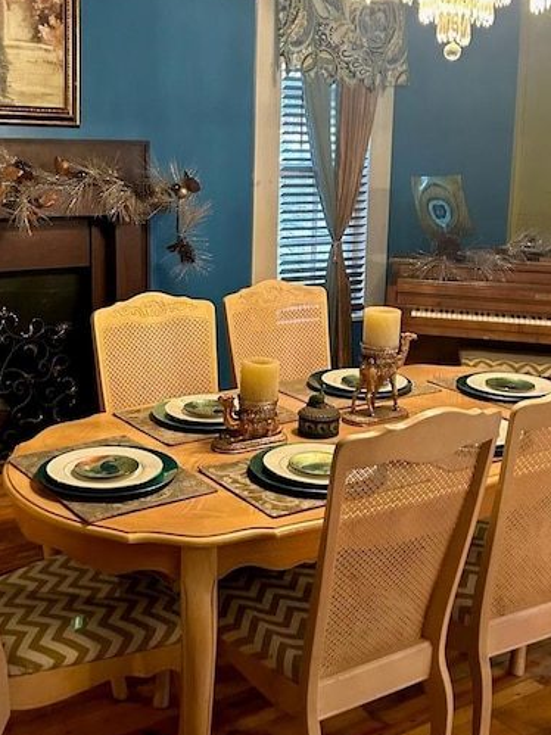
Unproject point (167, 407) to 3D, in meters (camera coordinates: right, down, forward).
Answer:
(-0.31, 0.11, 2.64)

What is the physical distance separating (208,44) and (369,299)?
1.71 m

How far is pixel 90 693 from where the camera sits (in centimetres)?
261

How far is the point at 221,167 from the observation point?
4.51m

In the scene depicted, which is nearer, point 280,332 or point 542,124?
point 280,332

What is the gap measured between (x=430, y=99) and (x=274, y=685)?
392cm

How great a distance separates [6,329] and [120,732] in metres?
2.08

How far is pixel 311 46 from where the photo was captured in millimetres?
4552

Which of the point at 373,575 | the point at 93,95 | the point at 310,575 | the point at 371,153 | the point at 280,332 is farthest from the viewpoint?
the point at 371,153

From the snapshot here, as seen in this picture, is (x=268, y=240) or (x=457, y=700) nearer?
(x=457, y=700)

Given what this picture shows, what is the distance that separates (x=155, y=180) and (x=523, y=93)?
247 cm

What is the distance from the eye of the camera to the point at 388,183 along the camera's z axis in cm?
511

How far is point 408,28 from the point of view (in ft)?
16.3

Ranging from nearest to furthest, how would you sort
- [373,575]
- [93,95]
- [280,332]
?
[373,575] → [280,332] → [93,95]

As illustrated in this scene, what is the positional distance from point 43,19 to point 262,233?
153cm

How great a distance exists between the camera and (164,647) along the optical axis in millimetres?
2083

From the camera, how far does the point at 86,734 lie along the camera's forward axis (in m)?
2.43

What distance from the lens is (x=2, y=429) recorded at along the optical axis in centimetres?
404

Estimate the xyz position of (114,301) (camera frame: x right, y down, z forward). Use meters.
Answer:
(-0.75, -0.31, 4.18)

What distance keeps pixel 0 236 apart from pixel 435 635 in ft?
8.43

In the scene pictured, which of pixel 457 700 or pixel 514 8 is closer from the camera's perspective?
pixel 457 700

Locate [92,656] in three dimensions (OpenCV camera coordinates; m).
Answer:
(-0.40, 0.62, 1.99)

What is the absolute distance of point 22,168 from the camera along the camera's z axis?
3716 mm
